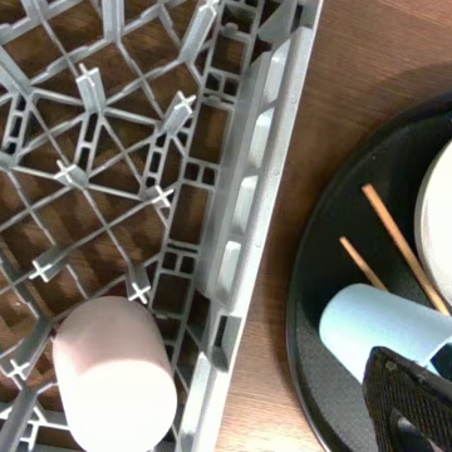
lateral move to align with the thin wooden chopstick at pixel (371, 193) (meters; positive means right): +0.16
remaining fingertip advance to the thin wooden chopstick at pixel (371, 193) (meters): 0.23
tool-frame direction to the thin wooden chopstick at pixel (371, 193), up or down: down
